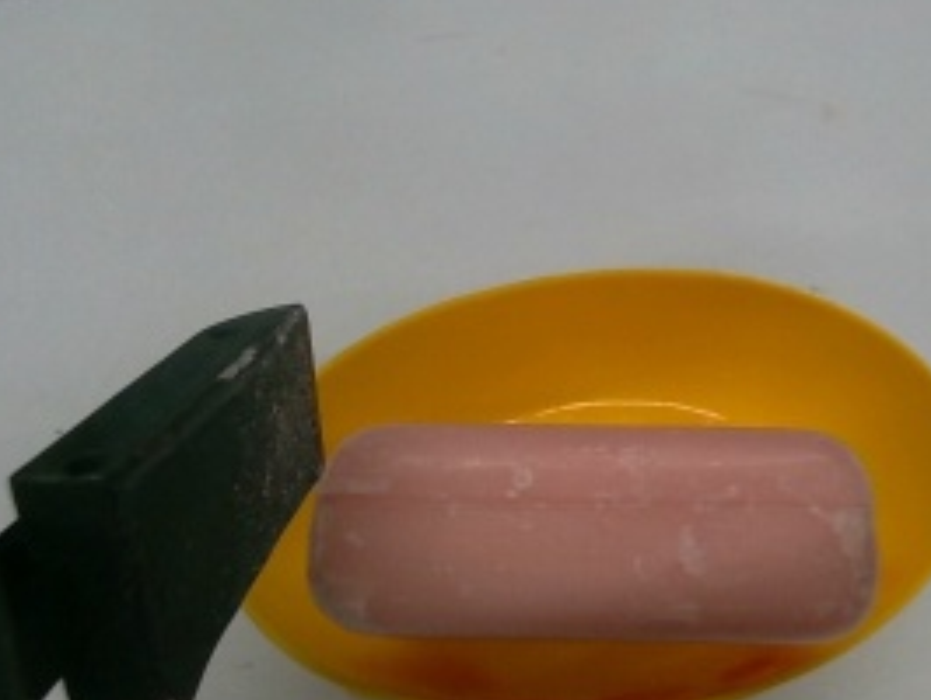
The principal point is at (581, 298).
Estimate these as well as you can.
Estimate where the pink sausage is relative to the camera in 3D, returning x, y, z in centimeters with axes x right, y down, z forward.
(0.2, 3.1, 10.0)
